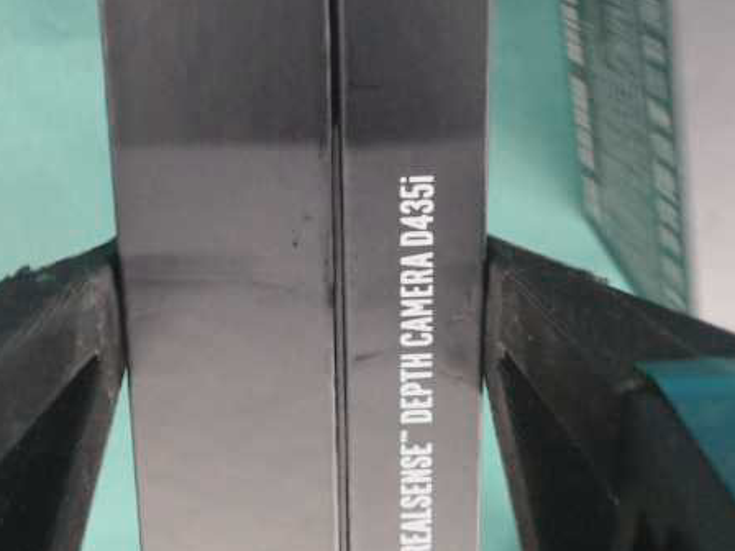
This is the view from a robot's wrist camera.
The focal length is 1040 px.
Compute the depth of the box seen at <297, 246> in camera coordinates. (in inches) 5.7 in
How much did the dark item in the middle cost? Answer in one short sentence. The photo doesn't show its price, so I can't tell.
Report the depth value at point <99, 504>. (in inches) 14.2 in
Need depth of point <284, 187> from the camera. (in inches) 5.6 in
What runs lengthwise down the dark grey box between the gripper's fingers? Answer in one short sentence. A thin dark seam runs lengthwise down it.
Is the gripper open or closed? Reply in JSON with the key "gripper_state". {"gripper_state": "open"}
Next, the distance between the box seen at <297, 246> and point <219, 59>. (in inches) 1.1 in
